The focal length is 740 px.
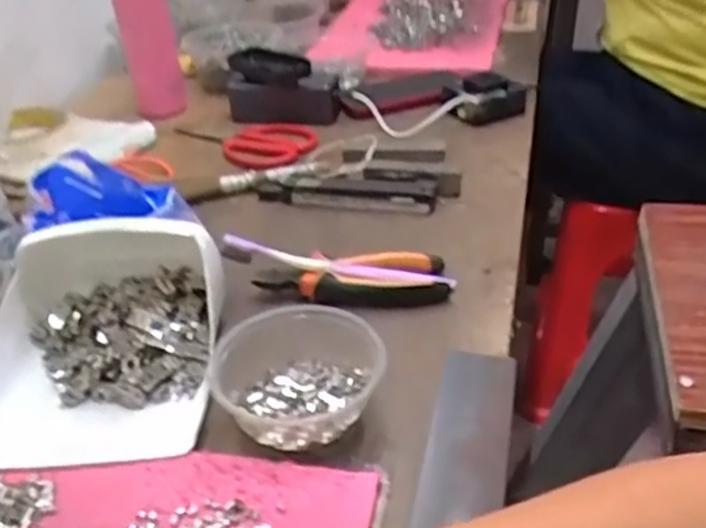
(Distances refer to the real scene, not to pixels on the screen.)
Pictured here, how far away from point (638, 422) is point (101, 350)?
656 millimetres

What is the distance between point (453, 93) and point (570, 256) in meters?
0.534

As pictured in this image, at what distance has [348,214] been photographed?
0.712 meters

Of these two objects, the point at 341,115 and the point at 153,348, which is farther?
the point at 341,115

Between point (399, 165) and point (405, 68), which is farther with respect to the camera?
point (405, 68)

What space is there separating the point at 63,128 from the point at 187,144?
14.1 centimetres

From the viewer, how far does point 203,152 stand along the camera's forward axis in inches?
32.96

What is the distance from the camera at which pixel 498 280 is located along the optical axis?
600 millimetres

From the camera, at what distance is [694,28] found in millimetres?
1060

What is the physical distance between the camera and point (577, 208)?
121.1 cm

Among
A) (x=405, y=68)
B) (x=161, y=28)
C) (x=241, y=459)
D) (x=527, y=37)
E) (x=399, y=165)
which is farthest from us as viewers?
(x=527, y=37)

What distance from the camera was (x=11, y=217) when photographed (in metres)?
0.645

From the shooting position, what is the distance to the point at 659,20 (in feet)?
3.607

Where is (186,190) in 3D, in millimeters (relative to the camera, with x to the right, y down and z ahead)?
(-168, -74, 746)

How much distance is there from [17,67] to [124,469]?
2.732ft

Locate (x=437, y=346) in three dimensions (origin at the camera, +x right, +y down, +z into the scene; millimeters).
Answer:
(61, 60, 536)

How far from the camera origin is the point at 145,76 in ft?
3.001

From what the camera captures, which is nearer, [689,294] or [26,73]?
[689,294]

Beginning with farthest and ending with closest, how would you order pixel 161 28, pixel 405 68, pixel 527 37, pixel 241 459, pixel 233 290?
pixel 527 37, pixel 405 68, pixel 161 28, pixel 233 290, pixel 241 459

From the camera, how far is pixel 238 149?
0.821 metres

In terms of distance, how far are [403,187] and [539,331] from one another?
815mm

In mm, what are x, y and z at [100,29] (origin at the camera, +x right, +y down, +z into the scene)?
(-358, -332, 1050)

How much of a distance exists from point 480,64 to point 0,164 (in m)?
0.665
